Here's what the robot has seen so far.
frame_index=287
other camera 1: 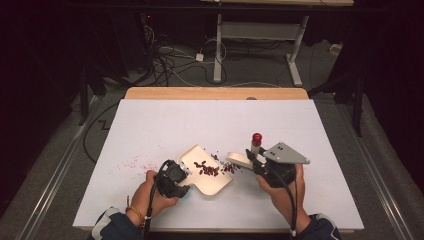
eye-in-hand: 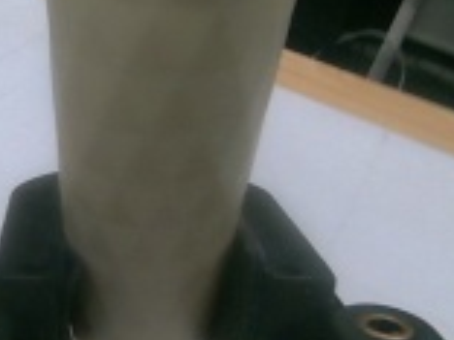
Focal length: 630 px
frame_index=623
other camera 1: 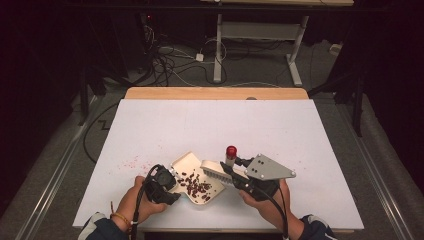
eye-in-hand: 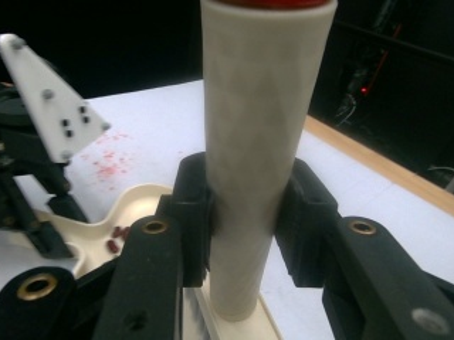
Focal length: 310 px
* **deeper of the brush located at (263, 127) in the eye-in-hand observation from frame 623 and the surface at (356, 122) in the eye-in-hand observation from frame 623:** The surface at (356, 122) in the eye-in-hand observation from frame 623
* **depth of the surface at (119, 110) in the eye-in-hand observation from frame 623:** 46.4 cm
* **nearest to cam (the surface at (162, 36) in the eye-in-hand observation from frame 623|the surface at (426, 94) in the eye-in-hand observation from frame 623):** The surface at (162, 36) in the eye-in-hand observation from frame 623
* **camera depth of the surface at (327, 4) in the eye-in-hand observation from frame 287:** 178.4 cm
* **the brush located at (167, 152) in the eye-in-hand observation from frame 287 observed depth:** 7.2 cm
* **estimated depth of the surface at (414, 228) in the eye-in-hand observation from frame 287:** 37.3 cm
